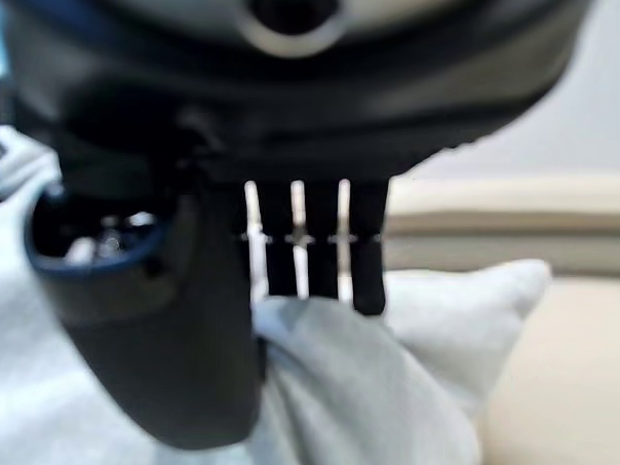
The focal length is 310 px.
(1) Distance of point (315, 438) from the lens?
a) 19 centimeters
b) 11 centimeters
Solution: b
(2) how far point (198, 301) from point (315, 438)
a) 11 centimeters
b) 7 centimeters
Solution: b
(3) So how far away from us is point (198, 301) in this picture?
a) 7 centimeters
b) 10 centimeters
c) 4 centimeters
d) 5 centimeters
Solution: a
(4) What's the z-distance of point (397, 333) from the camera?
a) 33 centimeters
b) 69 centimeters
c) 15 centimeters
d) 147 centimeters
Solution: c
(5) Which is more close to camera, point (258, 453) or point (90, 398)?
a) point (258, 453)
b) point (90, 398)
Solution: a
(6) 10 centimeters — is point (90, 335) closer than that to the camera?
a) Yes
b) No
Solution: a
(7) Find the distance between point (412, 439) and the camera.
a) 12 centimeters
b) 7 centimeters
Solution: a
